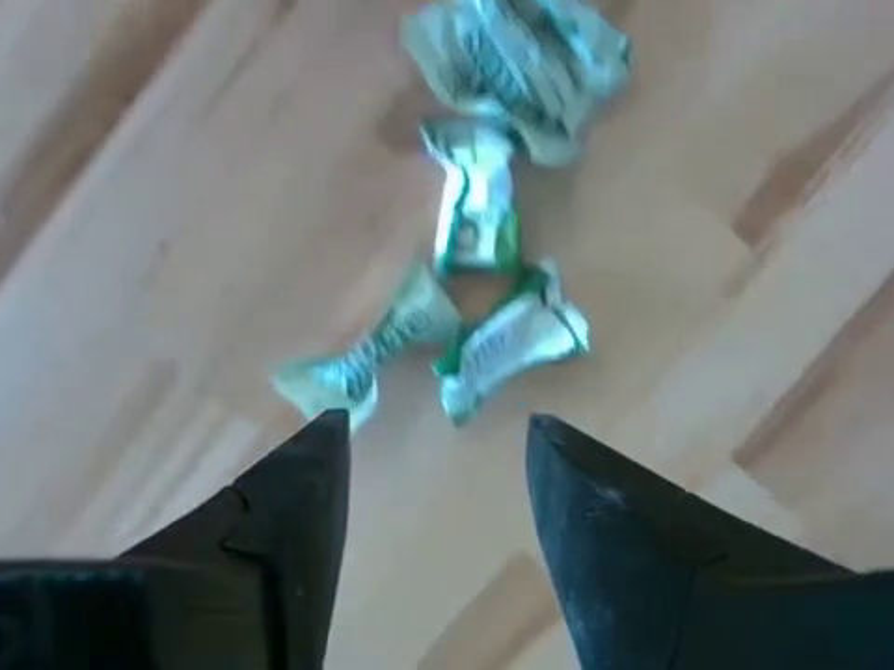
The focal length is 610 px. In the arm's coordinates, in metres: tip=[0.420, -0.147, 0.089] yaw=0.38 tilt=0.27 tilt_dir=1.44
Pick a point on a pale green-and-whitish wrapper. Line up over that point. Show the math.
Pale green-and-whitish wrapper: at (323, 384)
Spot straight below the gripper: (389, 371)
Gap right in the image ≈ -0.021 m
Gap up in the image ≈ -0.001 m
Image right, in the arm's axes = (cos(yaw), sin(yaw)) = (cos(0.38), sin(0.38)) = (0.929, 0.371)
Image up, in the arm's axes = (-sin(yaw), cos(yaw)) = (-0.371, 0.929)
Move = gap right × image right + gap up × image up = -0.021 × (0.929, 0.371) + (-0.001) × (-0.371, 0.929) = (-0.019, -0.009) m
Target = tip + move = (0.420, -0.147) + (-0.019, -0.009) = (0.401, -0.156) m
Distance to move = √((-0.019)² + (-0.009)²) = 0.021 m
Lined up already (within 0.02 m)? 0.021 ≥ 0.02, so no
